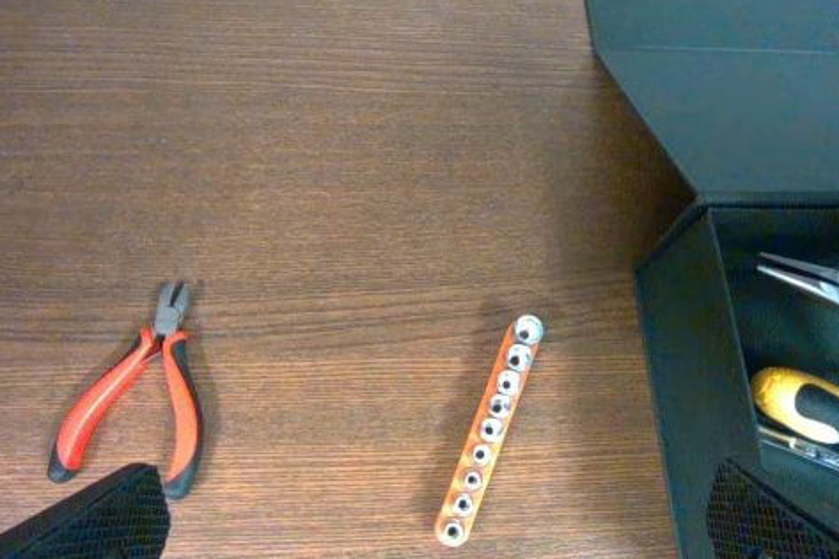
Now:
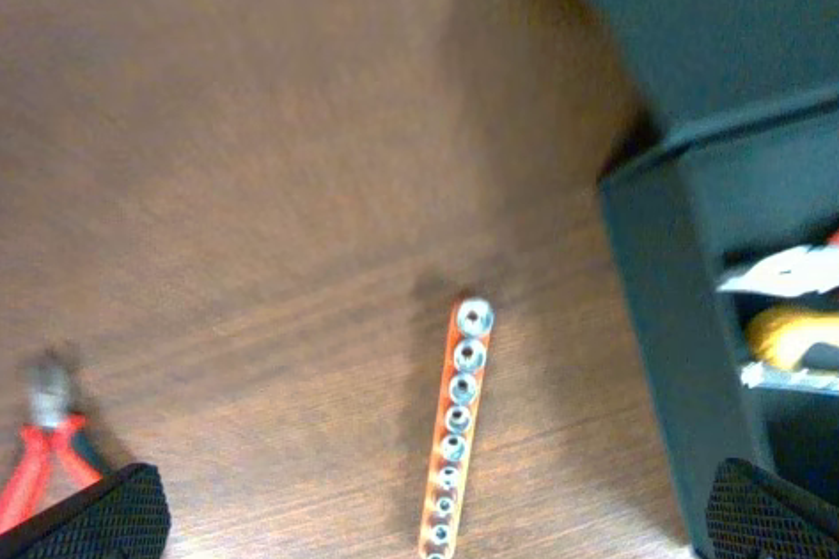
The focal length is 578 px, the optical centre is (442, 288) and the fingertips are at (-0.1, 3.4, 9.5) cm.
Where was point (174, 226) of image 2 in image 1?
[310, 217]
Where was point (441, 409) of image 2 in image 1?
[486, 396]
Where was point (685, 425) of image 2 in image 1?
[689, 449]
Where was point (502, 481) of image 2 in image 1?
[521, 489]
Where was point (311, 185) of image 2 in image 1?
[421, 217]
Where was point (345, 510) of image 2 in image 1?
[377, 479]
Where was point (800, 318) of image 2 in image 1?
[795, 379]
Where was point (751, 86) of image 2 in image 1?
[761, 177]
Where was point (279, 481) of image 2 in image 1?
[327, 437]
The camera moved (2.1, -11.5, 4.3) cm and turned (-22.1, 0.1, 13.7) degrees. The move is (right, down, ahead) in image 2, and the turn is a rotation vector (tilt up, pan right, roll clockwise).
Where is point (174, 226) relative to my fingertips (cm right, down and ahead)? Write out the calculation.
In image 1: (310, 217)
Lens distortion: small
With the camera's turn undone = (310, 217) rotated by (22.1, -0.1, -13.7) degrees = (249, 9)
Parallax in y = 9 - 226 = -217 px
Pixels from centre = 9 - 288 = -279 px
Depth = (focal length * move down - pixels from centre * move ahead) / parallax = (578 * (-11.5) - (-279) * 4.3) / (-217) = (-6647 - (-1199.7)) / (-217) = -5447.3 / (-217) = 25.1 cm
Right of the camera = (x - centre x) * depth / focal length = (174 - 442) * 25.1 / 578 = -11.6 cm
Down from the camera = (y - centre y) * depth / focal length = (226 - 288) * 25.1 / 578 = -2.7 cm
From the fingertips = (right, down, depth) - fingertips = (-11.6, -2.7, 25.1) - (-0.1, 3.4, 9.5) = (-11.5, -6.1, 15.6) cm
Is that point where the fingertips would close? no
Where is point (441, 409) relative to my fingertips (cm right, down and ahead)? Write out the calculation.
In image 1: (486, 396)
Lens distortion: small
With the camera's turn undone = (486, 396) rotated by (22.1, -0.1, -13.7) degrees = (483, 159)
Parallax in y = 159 - 409 = -250 px
Pixels from centre = 159 - 288 = -129 px
Depth = (focal length * move down - pixels from centre * move ahead) / parallax = (578 * (-11.5) - (-129) * 4.3) / (-250) = (-6647 - (-554.7)) / (-250) = -6092.3 / (-250) = 24.4 cm
Right of the camera = (x - centre x) * depth / focal length = (441 - 442) * 24.4 / 578 = 0.0 cm
Down from the camera = (y - centre y) * depth / focal length = (409 - 288) * 24.4 / 578 = 5.1 cm
From the fingertips = (right, down, depth) - fingertips = (0.0, 5.1, 24.4) - (-0.1, 3.4, 9.5) = (0.1, 1.7, 14.9) cm
Is that point where the fingertips would close? no
